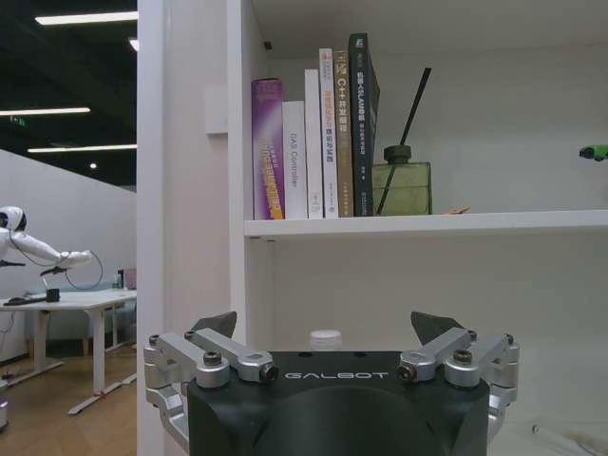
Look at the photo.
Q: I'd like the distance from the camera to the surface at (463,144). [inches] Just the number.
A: 26.6
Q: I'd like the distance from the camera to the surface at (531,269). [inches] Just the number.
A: 25.9
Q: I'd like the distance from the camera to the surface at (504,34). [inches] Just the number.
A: 24.8
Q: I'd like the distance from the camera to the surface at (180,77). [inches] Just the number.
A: 28.9
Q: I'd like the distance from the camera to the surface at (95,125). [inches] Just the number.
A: 245.1
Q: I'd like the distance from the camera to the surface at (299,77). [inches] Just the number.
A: 27.5
